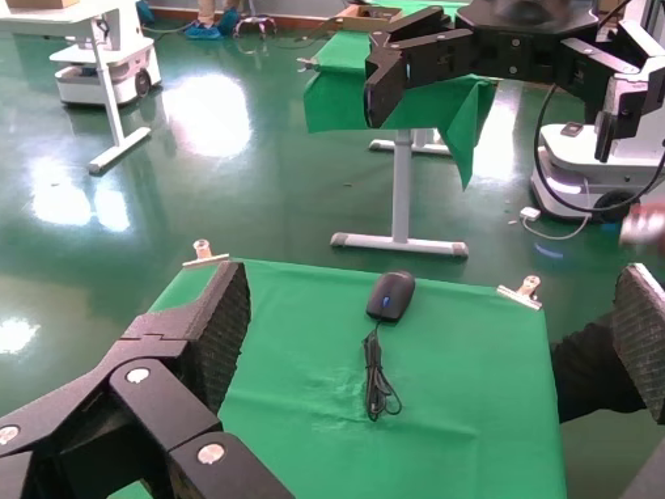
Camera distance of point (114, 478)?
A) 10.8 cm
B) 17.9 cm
A
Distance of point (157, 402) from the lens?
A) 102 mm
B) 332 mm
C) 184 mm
A
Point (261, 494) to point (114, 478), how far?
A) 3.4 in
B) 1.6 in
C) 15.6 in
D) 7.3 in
B
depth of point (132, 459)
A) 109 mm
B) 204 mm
A
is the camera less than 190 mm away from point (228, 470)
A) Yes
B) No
A
